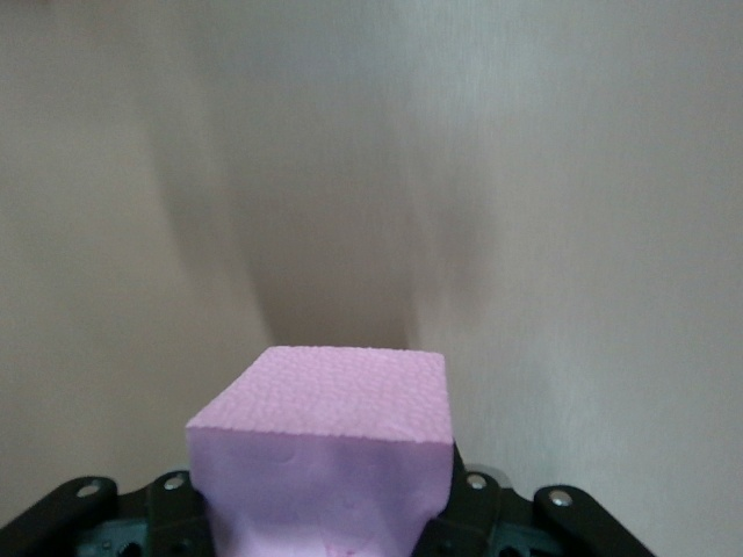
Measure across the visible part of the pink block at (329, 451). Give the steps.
True span ≈ 5.9 cm
Edges: (190, 451), (452, 451)
Span in the image = 452 − 190 = 262 px
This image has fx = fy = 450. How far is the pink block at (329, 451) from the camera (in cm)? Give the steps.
Depth = focal length × true span ÷ span in the image = 450 × 5.9 ÷ 262 = 10.1 cm
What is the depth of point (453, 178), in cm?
18.8
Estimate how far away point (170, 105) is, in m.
0.20
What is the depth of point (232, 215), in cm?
20.7
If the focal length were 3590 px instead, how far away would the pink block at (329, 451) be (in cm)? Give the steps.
Depth = focal length × true span ÷ span in the image = 3590 × 5.9 ÷ 262 = 80.8 cm
